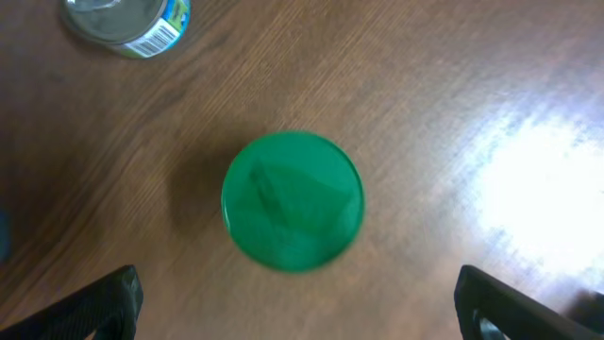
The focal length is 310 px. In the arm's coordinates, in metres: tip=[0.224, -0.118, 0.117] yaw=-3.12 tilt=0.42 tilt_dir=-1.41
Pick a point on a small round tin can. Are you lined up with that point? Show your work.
Small round tin can: at (137, 26)
Going straight down, the gripper lands at: (305, 244)
Offset right in the image ~ -0.110 m
Offset up in the image ~ 0.125 m
Image right, in the arm's axes = (cos(yaw), sin(yaw)) = (cos(-3.12), sin(-3.12)) = (-1.000, -0.022)
Image up, in the arm's axes = (-sin(yaw), cos(yaw)) = (0.022, -1.000)
Move = offset right * image right + offset up * image up = -0.110 * (-1.000, -0.022) + 0.125 * (0.022, -1.000) = (0.113, -0.123) m
New position = tip + move = (0.224, -0.118) + (0.113, -0.123) = (0.337, -0.241) m
Distance to move = sqrt(0.113**2 + (-0.123)**2) = 0.167 m
Lined up (within 0.02 m)? 0.167 >= 0.02, so no
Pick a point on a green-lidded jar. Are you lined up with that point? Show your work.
Green-lidded jar: at (293, 188)
Going straight down, the gripper lands at: (305, 244)
Offset right in the image ~ -0.005 m
Offset up in the image ~ 0.026 m
Image right, in the arm's axes = (cos(yaw), sin(yaw)) = (cos(-3.12), sin(-3.12)) = (-1.000, -0.022)
Image up, in the arm's axes = (-sin(yaw), cos(yaw)) = (0.022, -1.000)
Move = offset right * image right + offset up * image up = -0.005 * (-1.000, -0.022) + 0.026 * (0.022, -1.000) = (0.006, -0.026) m
New position = tip + move = (0.224, -0.118) + (0.006, -0.026) = (0.230, -0.144) m
Distance to move = sqrt(0.006**2 + (-0.026)**2) = 0.027 m
Lined up (within 0.02 m)? 0.027 >= 0.02, so no
